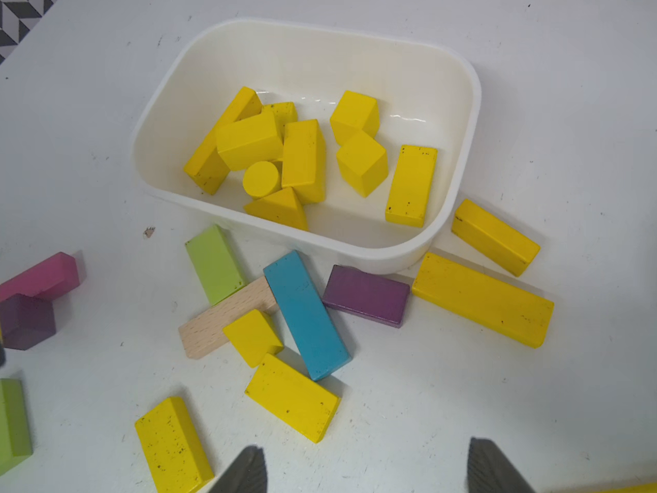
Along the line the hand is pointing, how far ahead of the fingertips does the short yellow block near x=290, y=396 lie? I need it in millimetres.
110 mm.

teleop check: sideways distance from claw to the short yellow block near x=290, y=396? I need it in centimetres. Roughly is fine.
Left: 4 cm.

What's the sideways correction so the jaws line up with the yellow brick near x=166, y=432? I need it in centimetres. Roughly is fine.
Left: 13 cm.

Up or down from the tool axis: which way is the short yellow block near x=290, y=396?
Down.

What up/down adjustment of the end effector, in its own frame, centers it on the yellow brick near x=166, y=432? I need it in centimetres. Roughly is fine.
Down: 12 cm.

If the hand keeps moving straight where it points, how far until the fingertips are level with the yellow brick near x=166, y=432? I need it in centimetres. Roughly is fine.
10 cm.

